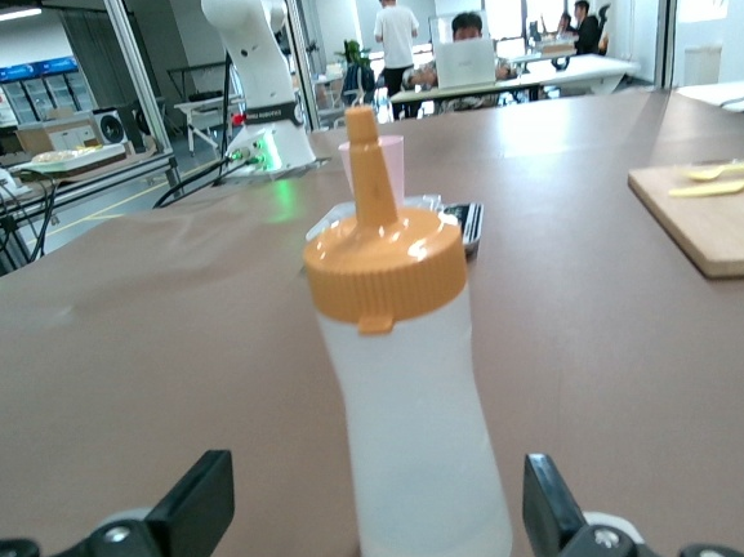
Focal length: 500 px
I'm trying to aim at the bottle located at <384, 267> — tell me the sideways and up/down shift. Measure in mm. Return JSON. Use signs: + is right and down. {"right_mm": 2, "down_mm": -66}
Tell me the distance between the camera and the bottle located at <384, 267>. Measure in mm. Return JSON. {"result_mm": 140}
